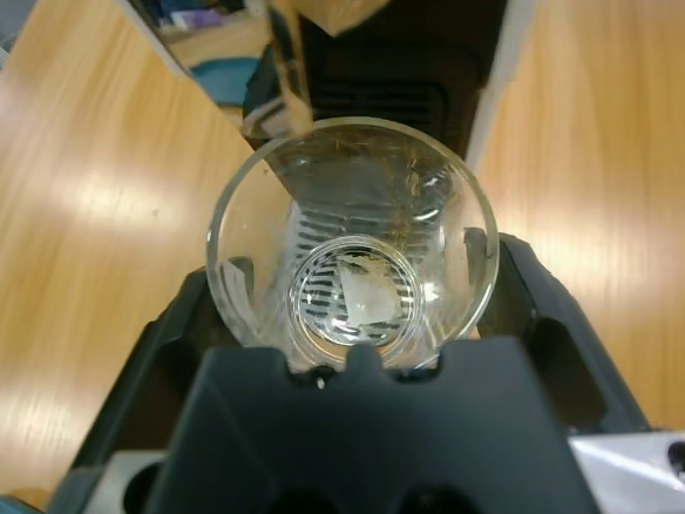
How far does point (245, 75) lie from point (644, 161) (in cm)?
22.1

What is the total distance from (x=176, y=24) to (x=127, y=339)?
19.5cm

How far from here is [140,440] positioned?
6.5cm

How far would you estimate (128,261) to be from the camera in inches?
9.38

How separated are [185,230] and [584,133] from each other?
25.7 cm

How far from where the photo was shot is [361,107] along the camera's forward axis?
112 mm

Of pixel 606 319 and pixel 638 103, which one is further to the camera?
pixel 638 103

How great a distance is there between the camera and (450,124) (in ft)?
0.361

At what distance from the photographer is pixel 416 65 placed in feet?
0.303

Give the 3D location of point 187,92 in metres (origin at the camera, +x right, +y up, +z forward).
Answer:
(-0.116, 0.123, 0.273)

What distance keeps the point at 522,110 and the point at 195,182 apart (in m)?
0.219

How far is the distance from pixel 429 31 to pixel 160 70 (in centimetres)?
27.5

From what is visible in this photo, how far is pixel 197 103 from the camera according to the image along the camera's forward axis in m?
0.267

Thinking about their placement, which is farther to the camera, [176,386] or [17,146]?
[17,146]

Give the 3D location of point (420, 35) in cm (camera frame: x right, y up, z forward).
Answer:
(1.8, 5.2, 8.4)

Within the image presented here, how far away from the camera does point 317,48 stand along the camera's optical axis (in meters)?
0.090

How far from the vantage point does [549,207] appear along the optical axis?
196 millimetres

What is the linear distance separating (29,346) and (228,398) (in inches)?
10.56

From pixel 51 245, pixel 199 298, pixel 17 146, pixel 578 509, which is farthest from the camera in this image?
pixel 17 146

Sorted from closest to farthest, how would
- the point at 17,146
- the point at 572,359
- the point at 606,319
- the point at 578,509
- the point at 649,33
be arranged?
the point at 578,509, the point at 572,359, the point at 606,319, the point at 649,33, the point at 17,146

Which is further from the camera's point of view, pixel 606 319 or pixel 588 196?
pixel 588 196

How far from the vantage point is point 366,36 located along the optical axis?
85 millimetres

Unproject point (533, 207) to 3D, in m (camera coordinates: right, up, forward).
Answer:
(0.110, 0.029, 0.198)
